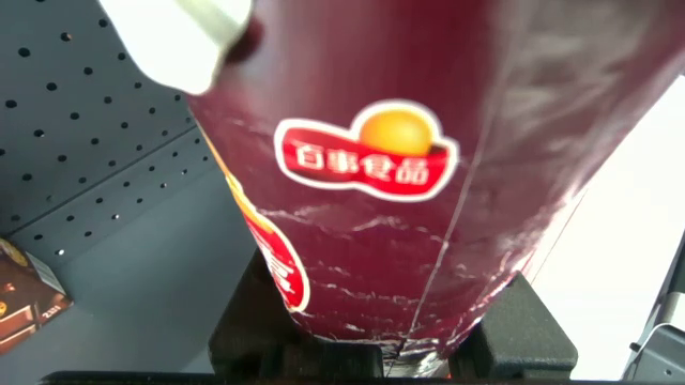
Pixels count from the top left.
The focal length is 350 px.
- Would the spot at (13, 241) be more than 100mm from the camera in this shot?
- Yes
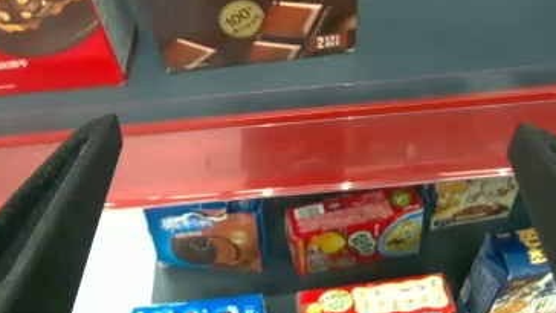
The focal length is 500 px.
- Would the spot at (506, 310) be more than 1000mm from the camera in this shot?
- No
